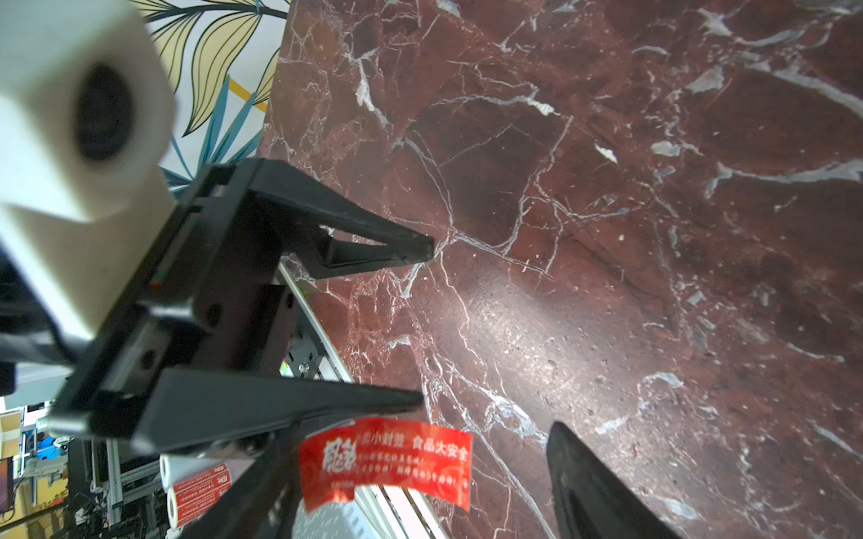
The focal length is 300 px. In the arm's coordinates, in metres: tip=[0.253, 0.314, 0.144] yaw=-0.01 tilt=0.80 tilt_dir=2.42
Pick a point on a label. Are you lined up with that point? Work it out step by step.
Label: pixel (385, 461)
Where the gripper would land, going straight down: (451, 421)
Offset right in the picture ≈ -0.013 m
Offset up in the picture ≈ -0.009 m
Picture right, in the arm's axes = (cos(yaw), sin(yaw)) = (cos(-0.01), sin(-0.01)) = (1.000, -0.010)
Picture up, in the arm's axes = (-sin(yaw), cos(yaw)) = (0.010, 1.000)
Move = offset right × picture right + offset up × picture up = -0.013 × (1.000, -0.010) + (-0.009) × (0.010, 1.000) = (-0.013, -0.009) m
New position = tip + move = (0.253, 0.314) + (-0.013, -0.009) = (0.240, 0.305) m
Length of the move = √((-0.013)² + (-0.009)²) = 0.016 m
Lined up (within 0.02 m)? 0.016 < 0.02, so yes
